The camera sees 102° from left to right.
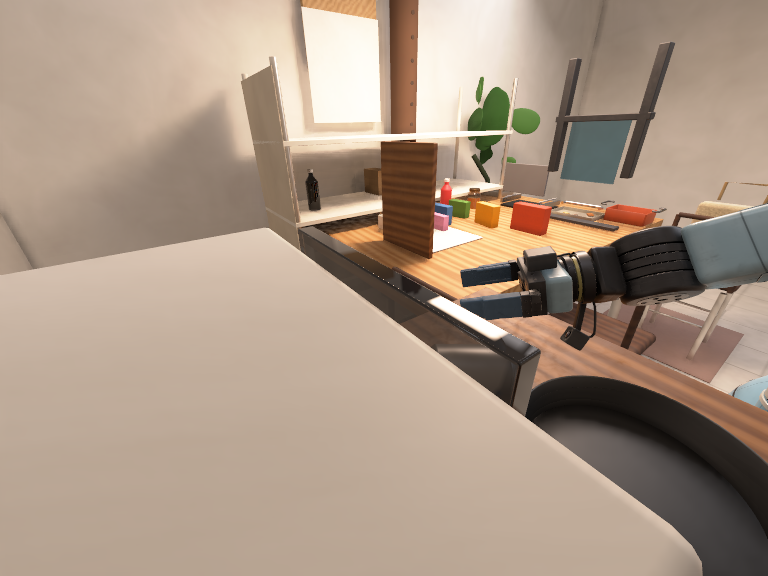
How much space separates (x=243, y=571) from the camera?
9.2 cm

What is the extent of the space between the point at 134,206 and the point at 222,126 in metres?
0.636

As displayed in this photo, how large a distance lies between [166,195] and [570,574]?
2.134 meters

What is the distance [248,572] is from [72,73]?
2.109 m

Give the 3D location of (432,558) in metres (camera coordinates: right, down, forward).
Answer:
(0.015, 0.081, 0.094)

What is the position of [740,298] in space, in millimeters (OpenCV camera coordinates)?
(2838, 84, 2495)

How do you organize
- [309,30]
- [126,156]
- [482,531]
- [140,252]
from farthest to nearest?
[309,30] → [126,156] → [140,252] → [482,531]

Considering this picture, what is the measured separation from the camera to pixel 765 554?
306 millimetres

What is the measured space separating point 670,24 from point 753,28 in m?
0.591

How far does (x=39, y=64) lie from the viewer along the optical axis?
131.4cm

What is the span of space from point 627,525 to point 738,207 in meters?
2.494

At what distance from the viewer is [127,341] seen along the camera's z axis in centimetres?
19.6

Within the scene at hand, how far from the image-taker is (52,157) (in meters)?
1.430

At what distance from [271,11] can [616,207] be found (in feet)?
7.364

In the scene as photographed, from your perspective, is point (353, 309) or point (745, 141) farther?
point (745, 141)

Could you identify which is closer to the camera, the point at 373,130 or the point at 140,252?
the point at 140,252

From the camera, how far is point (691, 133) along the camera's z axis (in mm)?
2929

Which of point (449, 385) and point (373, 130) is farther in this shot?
point (373, 130)

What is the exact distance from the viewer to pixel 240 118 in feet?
5.855

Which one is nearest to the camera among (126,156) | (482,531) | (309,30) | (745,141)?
(482,531)

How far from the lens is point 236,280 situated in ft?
0.895

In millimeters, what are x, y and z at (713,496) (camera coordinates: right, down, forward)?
(372, 235, 354)

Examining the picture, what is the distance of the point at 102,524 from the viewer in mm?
104
